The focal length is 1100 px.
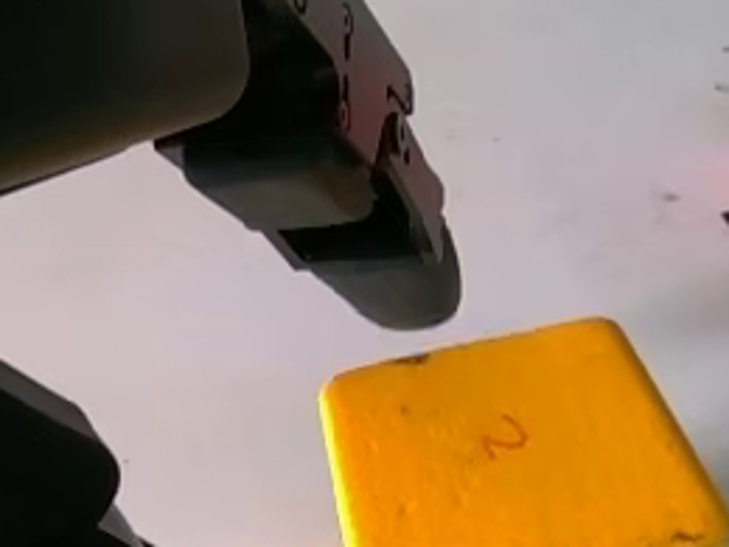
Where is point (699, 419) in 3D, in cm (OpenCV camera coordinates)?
(6.3, 2.8, 22.4)

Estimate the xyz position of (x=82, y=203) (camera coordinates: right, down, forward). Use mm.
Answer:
(-86, -22, 328)

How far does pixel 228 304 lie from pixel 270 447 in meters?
0.053

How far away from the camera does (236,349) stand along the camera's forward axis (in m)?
0.264

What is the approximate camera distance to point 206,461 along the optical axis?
0.235 m

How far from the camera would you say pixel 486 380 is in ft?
0.518

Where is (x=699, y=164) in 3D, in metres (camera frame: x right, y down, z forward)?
(0.078, -0.026, 0.284)

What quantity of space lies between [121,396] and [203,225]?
0.068 metres

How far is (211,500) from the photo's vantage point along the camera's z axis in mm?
225

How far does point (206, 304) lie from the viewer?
28.0cm

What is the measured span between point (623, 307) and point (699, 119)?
0.230 feet

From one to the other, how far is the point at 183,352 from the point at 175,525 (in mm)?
57

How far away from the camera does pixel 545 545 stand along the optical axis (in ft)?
0.443

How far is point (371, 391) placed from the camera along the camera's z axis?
0.159 metres

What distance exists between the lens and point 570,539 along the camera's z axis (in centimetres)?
13.5

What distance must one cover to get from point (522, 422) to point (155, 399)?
0.124m

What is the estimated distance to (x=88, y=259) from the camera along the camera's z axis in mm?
305
